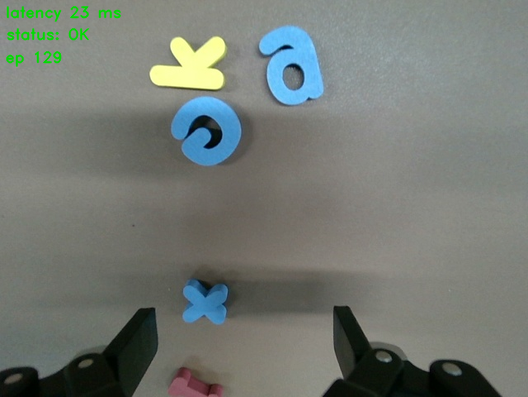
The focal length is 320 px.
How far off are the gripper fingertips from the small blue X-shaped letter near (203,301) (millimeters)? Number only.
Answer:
26
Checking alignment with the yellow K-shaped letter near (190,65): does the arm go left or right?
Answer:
left
